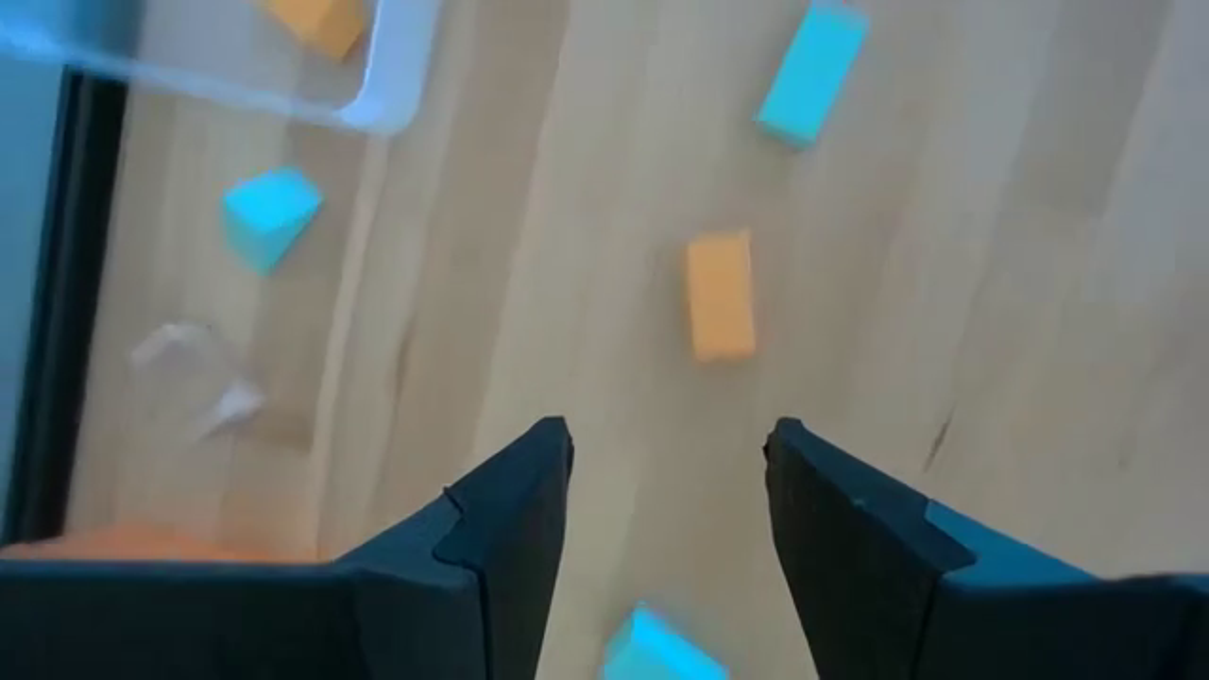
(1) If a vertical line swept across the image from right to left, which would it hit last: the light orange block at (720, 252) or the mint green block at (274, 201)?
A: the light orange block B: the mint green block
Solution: B
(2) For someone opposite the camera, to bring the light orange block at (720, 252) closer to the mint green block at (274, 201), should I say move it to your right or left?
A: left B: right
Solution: B
